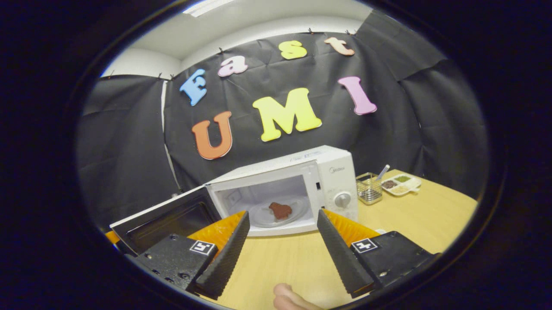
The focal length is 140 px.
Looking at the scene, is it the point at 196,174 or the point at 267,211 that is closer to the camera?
the point at 267,211

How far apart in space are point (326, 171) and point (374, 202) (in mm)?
314

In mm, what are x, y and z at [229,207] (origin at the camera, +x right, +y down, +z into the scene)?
(-169, 196, 438)

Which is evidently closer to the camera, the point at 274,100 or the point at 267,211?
the point at 267,211

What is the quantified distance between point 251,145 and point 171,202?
0.607 m

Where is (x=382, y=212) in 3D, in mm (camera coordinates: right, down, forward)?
(356, 211, 332)

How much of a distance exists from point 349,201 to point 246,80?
953 mm

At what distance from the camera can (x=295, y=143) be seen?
30.42 inches

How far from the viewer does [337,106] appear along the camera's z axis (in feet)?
2.318

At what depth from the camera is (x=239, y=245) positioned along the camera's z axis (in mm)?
97

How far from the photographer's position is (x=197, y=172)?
0.794m

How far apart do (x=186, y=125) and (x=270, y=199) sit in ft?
2.539

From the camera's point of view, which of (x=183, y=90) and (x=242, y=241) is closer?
(x=242, y=241)

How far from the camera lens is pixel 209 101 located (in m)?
0.792

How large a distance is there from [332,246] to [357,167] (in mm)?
751

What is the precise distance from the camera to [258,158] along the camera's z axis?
31.87 inches

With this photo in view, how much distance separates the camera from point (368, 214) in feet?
1.195

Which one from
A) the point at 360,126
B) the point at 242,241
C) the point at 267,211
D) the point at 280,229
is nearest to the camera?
the point at 242,241

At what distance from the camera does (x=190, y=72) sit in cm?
76.6

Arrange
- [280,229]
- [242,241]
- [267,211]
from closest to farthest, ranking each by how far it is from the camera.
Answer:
[242,241]
[280,229]
[267,211]

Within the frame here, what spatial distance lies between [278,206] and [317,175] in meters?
0.270

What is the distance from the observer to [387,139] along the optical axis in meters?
0.649

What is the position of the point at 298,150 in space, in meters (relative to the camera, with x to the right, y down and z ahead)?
(0.121, -0.046, 0.772)
